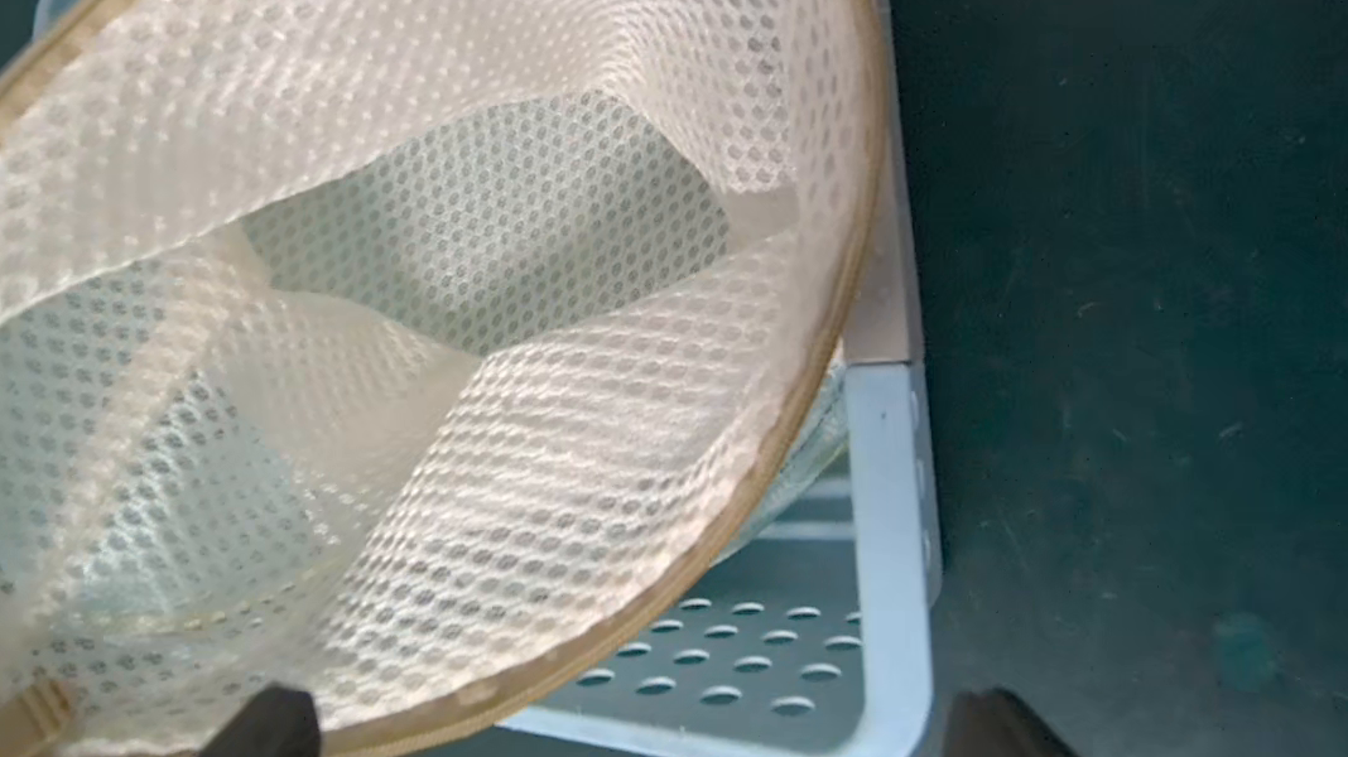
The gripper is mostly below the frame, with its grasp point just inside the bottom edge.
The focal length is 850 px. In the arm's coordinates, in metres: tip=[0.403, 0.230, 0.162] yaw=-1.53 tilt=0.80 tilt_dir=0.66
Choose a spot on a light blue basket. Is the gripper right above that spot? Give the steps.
Light blue basket: at (778, 679)
Spot straight below the gripper: (921, 554)
Error right in the picture ≈ -0.015 m
Error up in the picture ≈ -0.016 m
Picture right, in the arm's axes = (cos(yaw), sin(yaw)) = (cos(-1.53), sin(-1.53)) = (0.041, -0.999)
Picture up, in the arm's axes = (-sin(yaw), cos(yaw)) = (0.999, 0.041)
Move = error right × picture right + error up × picture up = -0.015 × (0.041, -0.999) + (-0.016) × (0.999, 0.041) = (-0.017, 0.014) m
Goal = tip + move = (0.403, 0.230) + (-0.017, 0.014) = (0.386, 0.244) m
Length of the move = √((-0.017)² + 0.014²) = 0.022 m
Lined up (within 0.02 m)? 0.022 ≥ 0.02, so no
